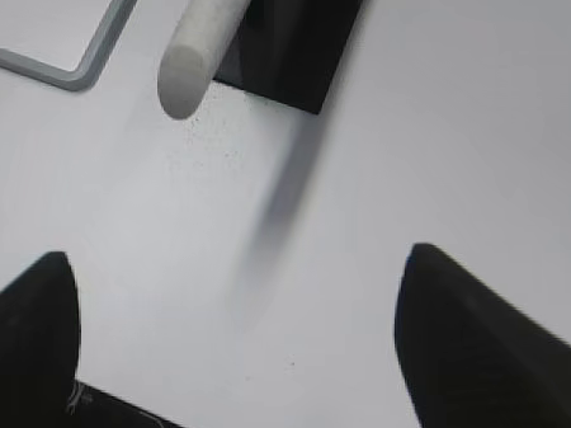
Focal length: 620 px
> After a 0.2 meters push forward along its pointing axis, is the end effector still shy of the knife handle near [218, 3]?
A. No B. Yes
A
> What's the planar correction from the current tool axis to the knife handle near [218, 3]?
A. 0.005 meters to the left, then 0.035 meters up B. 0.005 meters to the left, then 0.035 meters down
A
